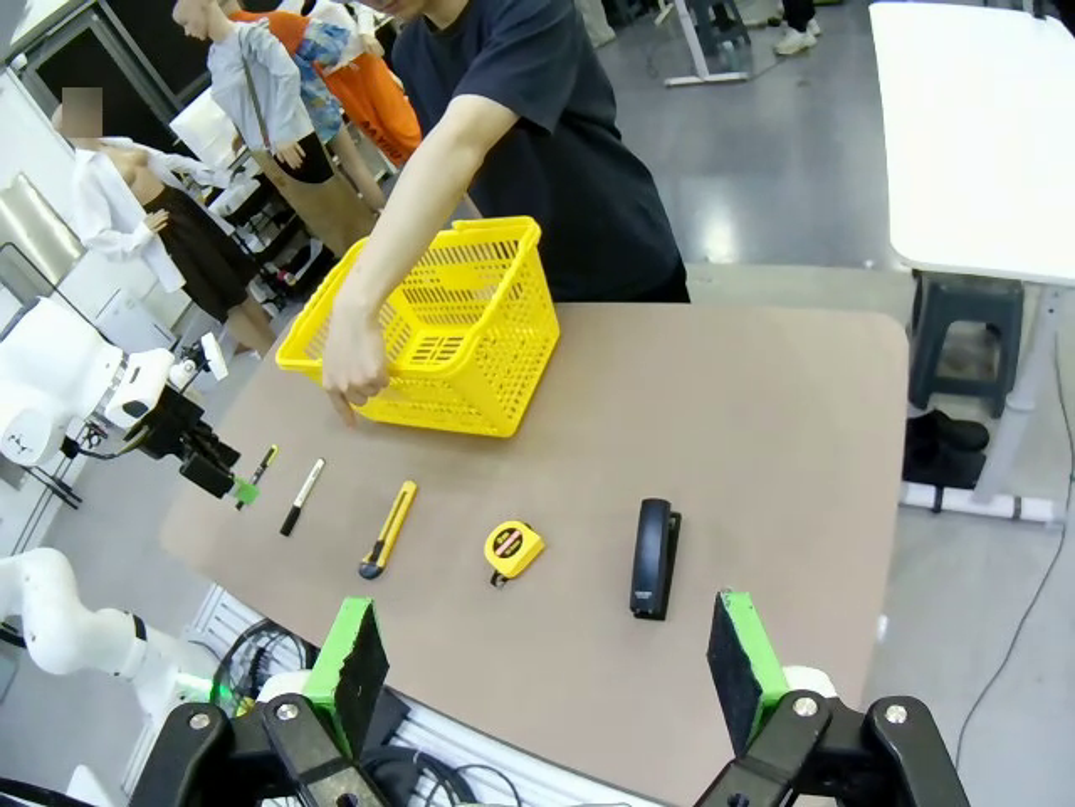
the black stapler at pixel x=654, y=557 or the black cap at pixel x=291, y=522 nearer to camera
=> the black stapler
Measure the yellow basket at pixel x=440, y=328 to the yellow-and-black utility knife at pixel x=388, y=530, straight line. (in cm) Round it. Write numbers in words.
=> thirty-seven centimetres
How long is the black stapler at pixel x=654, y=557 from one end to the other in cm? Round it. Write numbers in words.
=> twelve centimetres
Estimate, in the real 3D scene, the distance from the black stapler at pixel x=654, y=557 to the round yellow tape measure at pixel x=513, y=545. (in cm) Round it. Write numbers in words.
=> seventeen centimetres
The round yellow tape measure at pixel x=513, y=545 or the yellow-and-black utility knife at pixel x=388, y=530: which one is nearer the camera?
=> the round yellow tape measure
